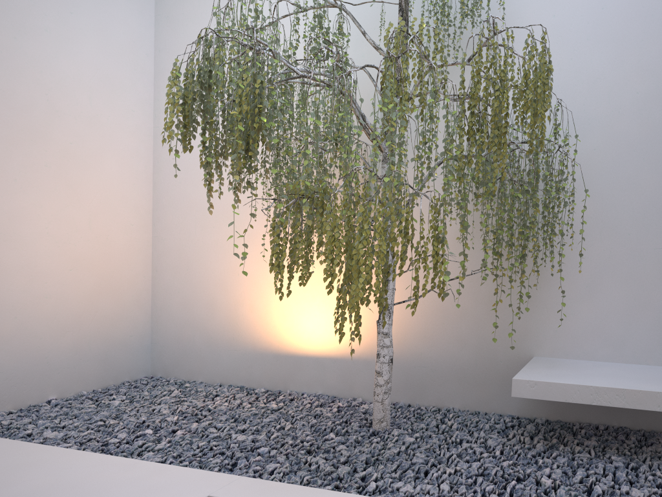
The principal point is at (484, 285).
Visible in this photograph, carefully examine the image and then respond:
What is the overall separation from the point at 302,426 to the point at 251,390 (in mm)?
1024

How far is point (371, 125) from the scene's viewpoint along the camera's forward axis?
7.14 feet

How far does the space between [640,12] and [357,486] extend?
314cm

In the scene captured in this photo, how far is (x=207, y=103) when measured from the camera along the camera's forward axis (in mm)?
2359

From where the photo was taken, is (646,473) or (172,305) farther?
(172,305)

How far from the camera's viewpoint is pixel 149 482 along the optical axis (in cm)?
243

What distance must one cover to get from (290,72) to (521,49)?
1.53 metres

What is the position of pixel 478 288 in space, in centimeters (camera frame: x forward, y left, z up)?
(372, 4, -2)

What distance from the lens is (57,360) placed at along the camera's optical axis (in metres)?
3.76

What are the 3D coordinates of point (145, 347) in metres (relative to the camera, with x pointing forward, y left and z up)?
(4.45, 2.76, -0.51)

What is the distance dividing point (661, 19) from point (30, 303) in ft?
14.5

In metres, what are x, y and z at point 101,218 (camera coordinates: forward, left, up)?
(4.01, 2.83, 0.49)

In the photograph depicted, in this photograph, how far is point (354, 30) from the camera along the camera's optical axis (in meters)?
3.88

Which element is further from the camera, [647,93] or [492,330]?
[492,330]

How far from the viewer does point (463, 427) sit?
3.39 m

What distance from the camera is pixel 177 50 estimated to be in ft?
14.1

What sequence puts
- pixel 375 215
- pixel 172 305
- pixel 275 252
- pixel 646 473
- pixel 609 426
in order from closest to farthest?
1. pixel 375 215
2. pixel 275 252
3. pixel 646 473
4. pixel 609 426
5. pixel 172 305

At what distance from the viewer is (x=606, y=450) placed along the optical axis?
311 centimetres

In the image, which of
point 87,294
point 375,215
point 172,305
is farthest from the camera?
point 172,305

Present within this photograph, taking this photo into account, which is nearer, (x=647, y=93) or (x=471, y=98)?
(x=471, y=98)

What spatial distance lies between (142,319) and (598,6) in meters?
4.12

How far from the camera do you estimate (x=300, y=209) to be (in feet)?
8.13

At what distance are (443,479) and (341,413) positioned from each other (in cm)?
124
